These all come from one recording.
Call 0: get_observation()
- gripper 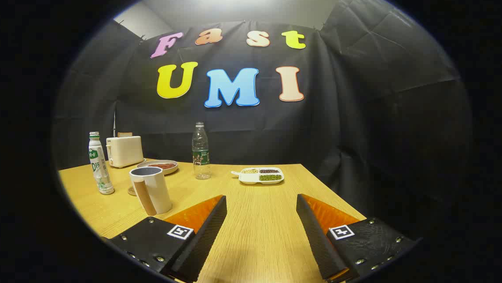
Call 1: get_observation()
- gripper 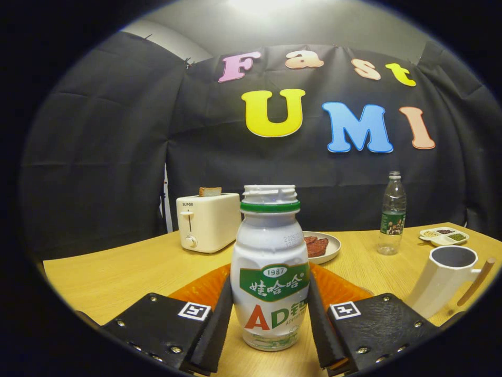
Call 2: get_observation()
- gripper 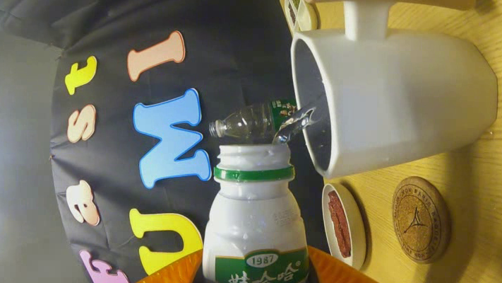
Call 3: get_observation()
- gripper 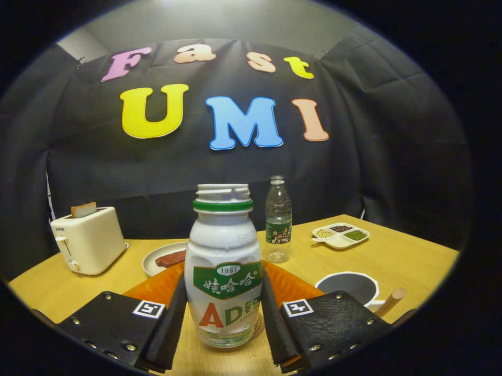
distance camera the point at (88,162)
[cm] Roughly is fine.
50 cm
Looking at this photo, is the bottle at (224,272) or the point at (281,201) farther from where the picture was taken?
the point at (281,201)
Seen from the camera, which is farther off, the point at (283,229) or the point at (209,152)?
the point at (209,152)
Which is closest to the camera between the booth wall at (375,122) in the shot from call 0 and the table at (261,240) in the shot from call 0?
the table
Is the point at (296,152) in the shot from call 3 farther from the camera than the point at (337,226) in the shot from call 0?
yes
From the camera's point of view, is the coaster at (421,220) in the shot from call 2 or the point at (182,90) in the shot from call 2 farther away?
the point at (182,90) in the shot from call 2
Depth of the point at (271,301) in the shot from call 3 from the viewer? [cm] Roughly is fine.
8 cm
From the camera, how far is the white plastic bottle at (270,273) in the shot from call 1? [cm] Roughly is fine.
9 cm
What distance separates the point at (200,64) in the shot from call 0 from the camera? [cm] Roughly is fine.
85 cm
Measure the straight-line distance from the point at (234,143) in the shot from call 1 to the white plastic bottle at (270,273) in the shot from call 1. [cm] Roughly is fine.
82 cm
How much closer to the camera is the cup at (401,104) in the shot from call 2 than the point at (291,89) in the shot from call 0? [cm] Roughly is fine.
76 cm
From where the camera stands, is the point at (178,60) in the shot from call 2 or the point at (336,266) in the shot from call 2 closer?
the point at (336,266) in the shot from call 2
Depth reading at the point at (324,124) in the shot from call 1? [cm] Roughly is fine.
71 cm
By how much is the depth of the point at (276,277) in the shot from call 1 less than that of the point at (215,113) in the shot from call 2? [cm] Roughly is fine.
70 cm
